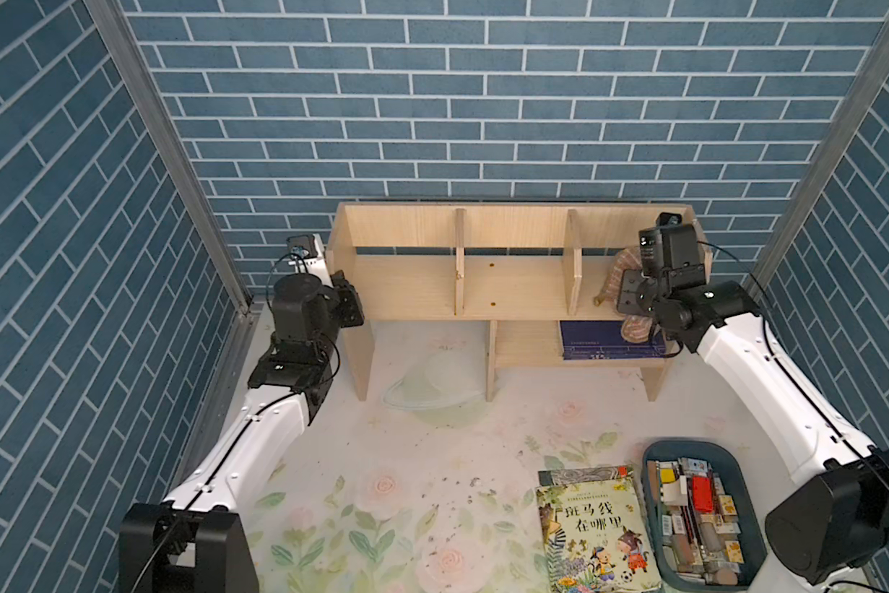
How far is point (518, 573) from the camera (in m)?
0.85
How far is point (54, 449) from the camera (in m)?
0.70
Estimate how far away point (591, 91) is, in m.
0.90
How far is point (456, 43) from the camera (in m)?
0.84
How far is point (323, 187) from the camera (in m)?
1.05
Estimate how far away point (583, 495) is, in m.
0.91
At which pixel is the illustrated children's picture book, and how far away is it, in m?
(601, 555), 0.850 m
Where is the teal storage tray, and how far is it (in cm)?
(708, 529), 86.6 cm
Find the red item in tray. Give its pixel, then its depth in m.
(702, 495), 0.903 m
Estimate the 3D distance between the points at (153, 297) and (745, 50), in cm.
108.0
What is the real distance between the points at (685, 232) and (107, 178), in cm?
84.3
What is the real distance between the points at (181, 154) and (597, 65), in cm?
75.4
